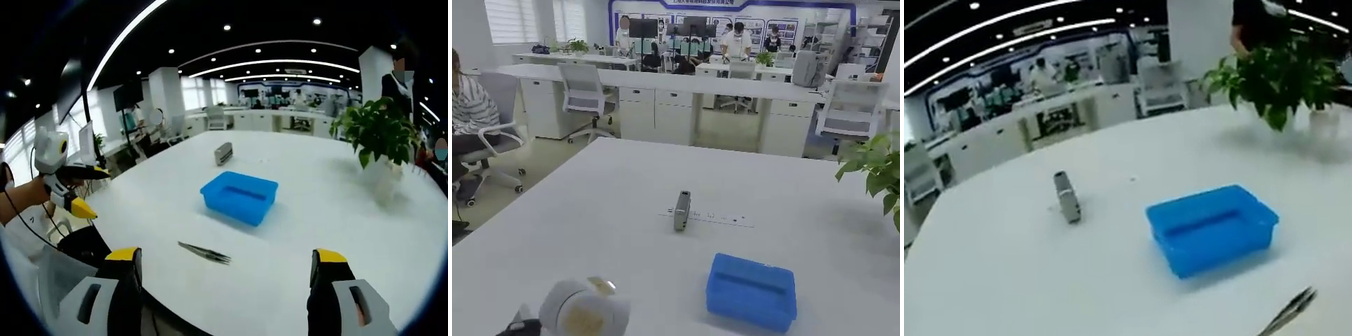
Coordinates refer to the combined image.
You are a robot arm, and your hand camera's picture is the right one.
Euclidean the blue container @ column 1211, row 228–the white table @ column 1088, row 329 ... 0.248 m
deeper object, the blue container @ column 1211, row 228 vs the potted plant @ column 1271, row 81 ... the potted plant
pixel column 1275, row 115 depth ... 0.655 m
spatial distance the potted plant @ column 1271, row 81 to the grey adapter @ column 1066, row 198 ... 0.548 m
